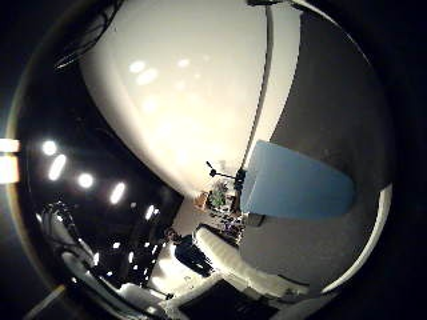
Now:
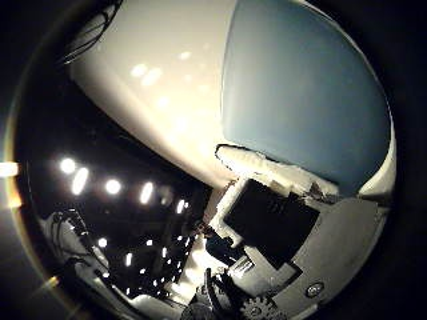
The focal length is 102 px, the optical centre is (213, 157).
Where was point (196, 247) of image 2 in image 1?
[163, 256]
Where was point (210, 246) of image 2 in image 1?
[179, 252]
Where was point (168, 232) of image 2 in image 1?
[136, 237]
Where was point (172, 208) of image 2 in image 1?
[141, 213]
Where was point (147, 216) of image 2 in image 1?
[116, 217]
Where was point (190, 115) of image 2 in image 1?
[176, 128]
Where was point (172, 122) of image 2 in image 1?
[158, 130]
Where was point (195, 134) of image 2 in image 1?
[177, 145]
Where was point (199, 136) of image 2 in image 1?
[180, 148]
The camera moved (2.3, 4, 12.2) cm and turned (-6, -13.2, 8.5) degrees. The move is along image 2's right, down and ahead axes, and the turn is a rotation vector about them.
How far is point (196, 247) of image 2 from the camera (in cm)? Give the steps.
Same point in image 1: (163, 256)
Lens distortion: too large to triangulate
Depth by eye ≈ 464.9 cm
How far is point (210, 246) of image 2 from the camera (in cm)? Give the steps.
Same point in image 1: (179, 252)
Lens distortion: too large to triangulate
Depth by eye ≈ 117.8 cm
